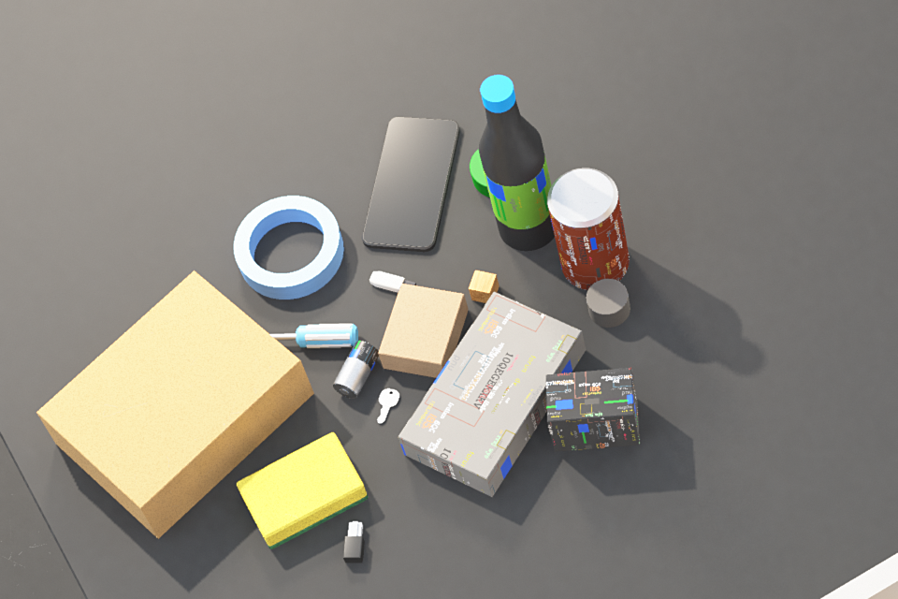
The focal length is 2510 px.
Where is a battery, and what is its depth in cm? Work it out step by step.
Position in the image: (355, 370)
Edge pixels: (342, 395), (370, 344)
Span in pixels = √((370 - 342)² + (395 - 344)²) = 58 px
Real span ≈ 5.6 cm
Distance from the camera = focal length × real span / span in pixels = 2510 × 5.6 / 58 = 242.3 cm
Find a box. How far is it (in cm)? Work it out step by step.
Position in the image: (592, 409)
Edge pixels: (547, 413), (637, 406)
Span in pixels = √((637 - 547)² + (413 - 406)²) = 90 px
Real span ≈ 8.2 cm
Distance from the camera = focal length × real span / span in pixels = 2510 × 8.2 / 90 = 228.7 cm
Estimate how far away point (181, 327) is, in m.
2.39
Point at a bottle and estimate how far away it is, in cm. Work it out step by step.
Position in the image: (514, 169)
Edge pixels: (482, 169), (545, 155)
Span in pixels = √((545 - 482)² + (169 - 155)²) = 65 px
Real span ≈ 5.9 cm
Distance from the camera = focal length × real span / span in pixels = 2510 × 5.9 / 65 = 227.8 cm
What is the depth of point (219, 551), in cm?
233.8
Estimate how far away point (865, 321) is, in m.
2.36
